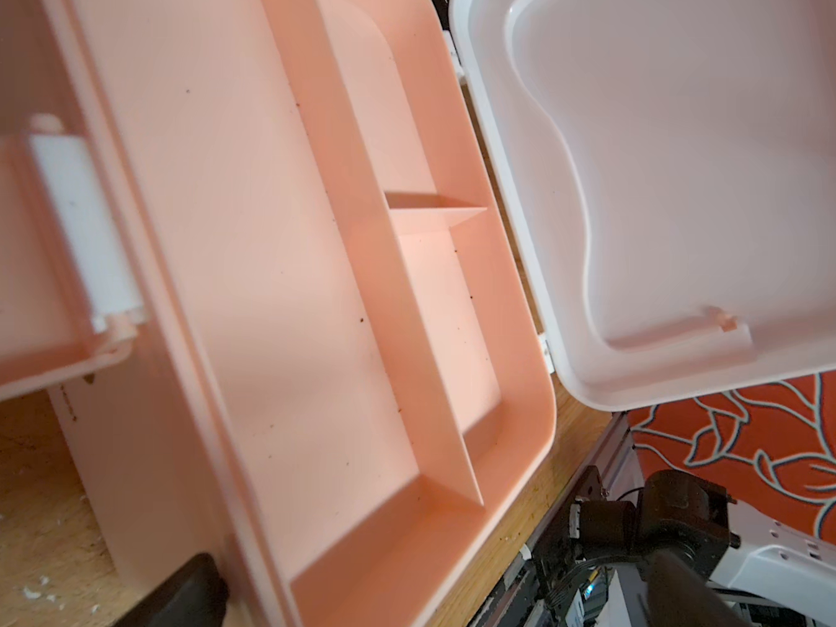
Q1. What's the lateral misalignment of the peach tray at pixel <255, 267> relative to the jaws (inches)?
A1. Left: 2.2 in.

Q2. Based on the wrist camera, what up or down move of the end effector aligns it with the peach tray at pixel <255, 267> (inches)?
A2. Up: 1.9 in.

